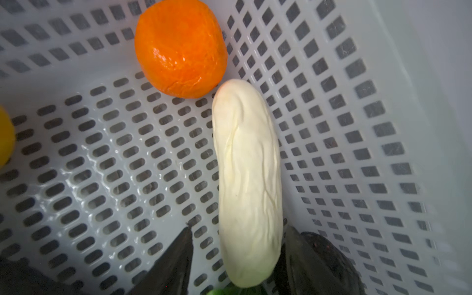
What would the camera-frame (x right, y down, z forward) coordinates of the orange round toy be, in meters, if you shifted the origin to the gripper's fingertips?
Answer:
-0.033, -0.104, 0.001
